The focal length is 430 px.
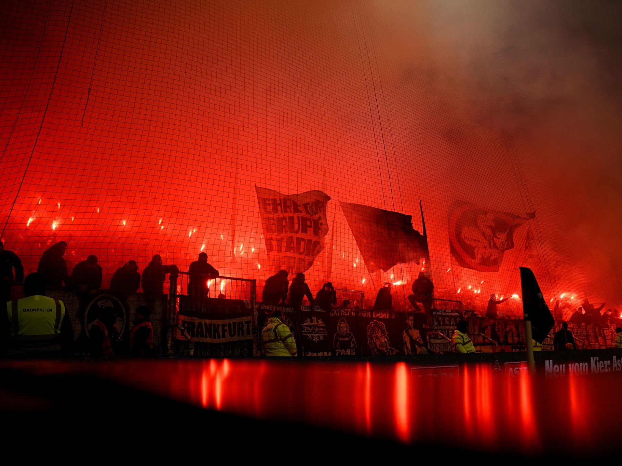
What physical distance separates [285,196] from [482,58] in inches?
230

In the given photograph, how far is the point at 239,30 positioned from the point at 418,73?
3607mm

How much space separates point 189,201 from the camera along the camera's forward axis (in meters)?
5.84

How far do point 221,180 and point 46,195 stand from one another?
2.07 m

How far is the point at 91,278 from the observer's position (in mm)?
4122

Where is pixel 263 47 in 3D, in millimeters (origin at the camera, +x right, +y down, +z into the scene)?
(-711, -2755, 6466)

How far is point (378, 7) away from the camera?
7.79 meters

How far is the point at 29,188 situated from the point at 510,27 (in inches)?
355

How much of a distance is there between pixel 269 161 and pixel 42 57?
9.89ft

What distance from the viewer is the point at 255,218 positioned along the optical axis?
585 cm

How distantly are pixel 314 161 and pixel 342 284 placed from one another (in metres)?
1.89

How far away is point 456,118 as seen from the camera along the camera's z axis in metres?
8.57

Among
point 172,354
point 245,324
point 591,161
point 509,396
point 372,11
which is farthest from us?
point 591,161

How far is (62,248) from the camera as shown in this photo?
4.26 meters

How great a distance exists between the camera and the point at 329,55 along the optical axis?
7.09m

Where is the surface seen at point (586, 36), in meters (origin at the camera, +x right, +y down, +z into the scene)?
(5.81, -4.14, 9.18)

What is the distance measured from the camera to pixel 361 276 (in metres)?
6.72

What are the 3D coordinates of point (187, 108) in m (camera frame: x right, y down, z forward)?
(-1.64, -1.65, 5.73)

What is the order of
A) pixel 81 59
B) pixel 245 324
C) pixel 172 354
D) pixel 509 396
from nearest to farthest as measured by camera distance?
pixel 509 396
pixel 172 354
pixel 245 324
pixel 81 59

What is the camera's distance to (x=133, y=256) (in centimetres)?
543

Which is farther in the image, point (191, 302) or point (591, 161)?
point (591, 161)

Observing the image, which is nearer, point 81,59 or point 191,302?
point 191,302

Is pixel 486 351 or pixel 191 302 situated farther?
pixel 486 351
